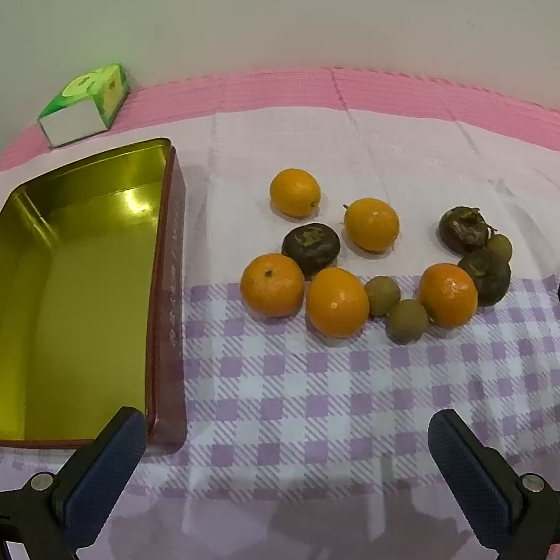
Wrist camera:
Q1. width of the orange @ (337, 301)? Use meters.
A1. 0.037 m wide.

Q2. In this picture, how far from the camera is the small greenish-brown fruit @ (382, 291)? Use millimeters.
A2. Looks like 195 mm.

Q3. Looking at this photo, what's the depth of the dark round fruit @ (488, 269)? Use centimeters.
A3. 19.6 cm, roughly.

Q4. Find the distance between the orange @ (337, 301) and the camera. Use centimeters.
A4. That's 18.1 cm.

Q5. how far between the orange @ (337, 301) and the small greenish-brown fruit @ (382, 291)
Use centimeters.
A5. I get 3.4 cm.

